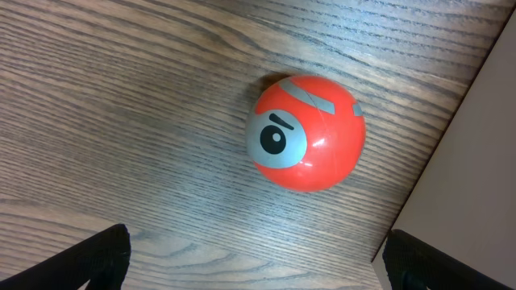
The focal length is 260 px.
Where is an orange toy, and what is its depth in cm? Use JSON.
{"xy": [305, 128], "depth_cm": 10.7}
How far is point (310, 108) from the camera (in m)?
0.11
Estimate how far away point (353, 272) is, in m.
0.21
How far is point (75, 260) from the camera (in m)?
0.07
